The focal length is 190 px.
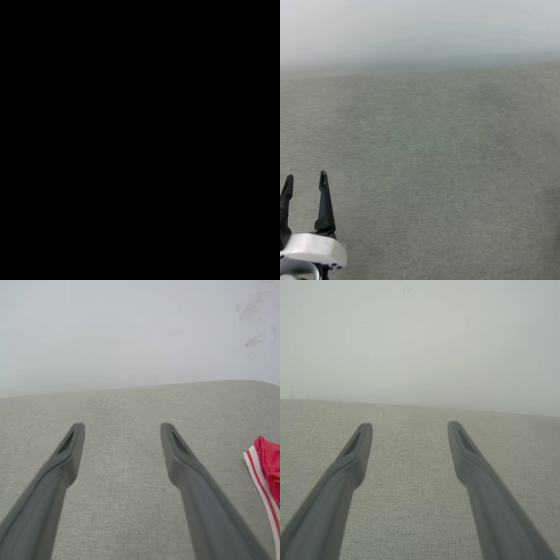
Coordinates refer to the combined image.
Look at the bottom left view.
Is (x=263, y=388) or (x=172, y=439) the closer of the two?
(x=172, y=439)

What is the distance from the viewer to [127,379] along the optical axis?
0.604 meters

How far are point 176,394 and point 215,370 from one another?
0.282 metres

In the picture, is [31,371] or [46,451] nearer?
[46,451]

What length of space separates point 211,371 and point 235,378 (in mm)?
79

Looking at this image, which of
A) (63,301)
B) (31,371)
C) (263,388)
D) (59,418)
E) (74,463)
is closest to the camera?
(74,463)

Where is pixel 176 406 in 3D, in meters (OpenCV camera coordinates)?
(0.063, -0.025, 0.343)

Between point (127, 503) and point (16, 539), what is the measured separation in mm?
165

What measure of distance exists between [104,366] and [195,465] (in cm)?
54.5

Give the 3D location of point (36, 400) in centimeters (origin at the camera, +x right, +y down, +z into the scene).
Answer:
(-23.5, -4.6, 40.7)

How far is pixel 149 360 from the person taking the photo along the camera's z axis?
57.0cm

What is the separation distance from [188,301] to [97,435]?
420mm

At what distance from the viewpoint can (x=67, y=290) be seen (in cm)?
45.3

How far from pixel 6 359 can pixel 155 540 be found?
645mm

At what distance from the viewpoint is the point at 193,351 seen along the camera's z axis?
0.558m

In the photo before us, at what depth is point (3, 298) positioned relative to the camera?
452 mm

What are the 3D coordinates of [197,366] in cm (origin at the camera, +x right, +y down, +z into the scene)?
(17.2, -16.0, 58.6)

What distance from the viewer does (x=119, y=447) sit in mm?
266

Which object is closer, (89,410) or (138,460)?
(138,460)

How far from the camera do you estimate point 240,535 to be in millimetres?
57

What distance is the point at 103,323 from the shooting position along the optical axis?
1.657 ft

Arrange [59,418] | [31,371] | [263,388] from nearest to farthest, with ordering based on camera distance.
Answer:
1. [59,418]
2. [263,388]
3. [31,371]

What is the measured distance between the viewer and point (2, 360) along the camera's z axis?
1.802 ft
